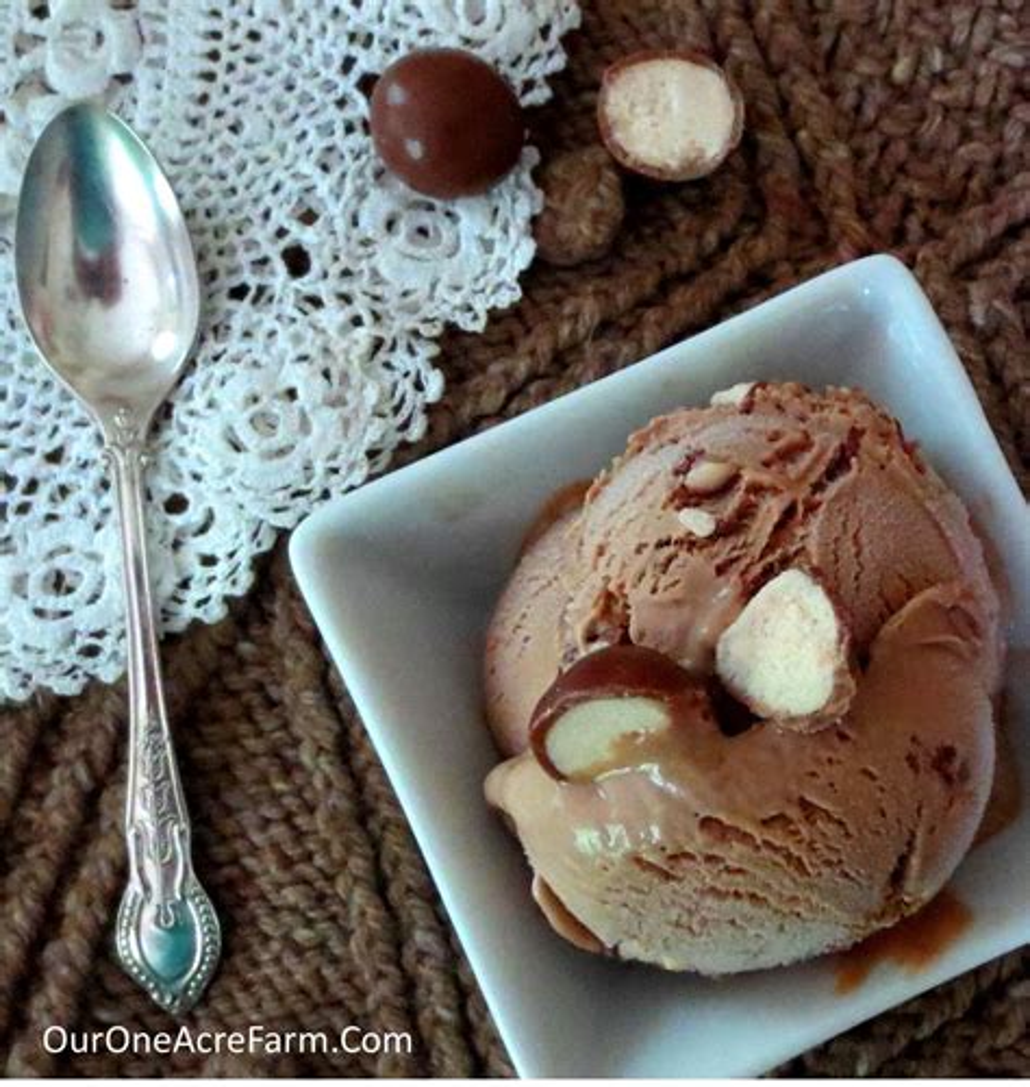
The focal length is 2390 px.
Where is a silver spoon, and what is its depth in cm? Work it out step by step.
Location: (127, 377)
Edges: (88, 109), (179, 1009)
Size in pixels = √((179 - 88)² + (1009 - 109)²) = 905 px
Actual size ≈ 14.4 cm
Distance from the camera = focal length · actual size / size in pixels = 2390 · 14.4 / 905 = 38.0 cm
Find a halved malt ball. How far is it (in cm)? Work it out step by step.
Location: (670, 114)
Edges: (598, 98), (742, 131)
Size in pixels = √((742 - 598)² + (131 - 98)²) = 148 px
Actual size ≈ 2.3 cm
Distance from the camera = focal length · actual size / size in pixels = 2390 · 2.3 / 148 = 37.1 cm
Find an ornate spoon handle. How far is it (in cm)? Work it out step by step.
Location: (157, 794)
Edges: (122, 438), (174, 1011)
Size in pixels = √((174 - 122)² + (1011 - 438)²) = 575 px
Actual size ≈ 8.8 cm
Distance from the camera = focal length · actual size / size in pixels = 2390 · 8.8 / 575 = 36.6 cm
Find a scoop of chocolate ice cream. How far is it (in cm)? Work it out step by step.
Location: (774, 651)
Edges: (692, 968), (822, 394)
Size in pixels = √((822 - 692)² + (968 - 394)²) = 589 px
Actual size ≈ 7.9 cm
Distance from the camera = focal length · actual size / size in pixels = 2390 · 7.9 / 589 = 32.1 cm
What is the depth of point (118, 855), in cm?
36.9
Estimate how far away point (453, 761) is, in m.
0.341
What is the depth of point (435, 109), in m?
0.371
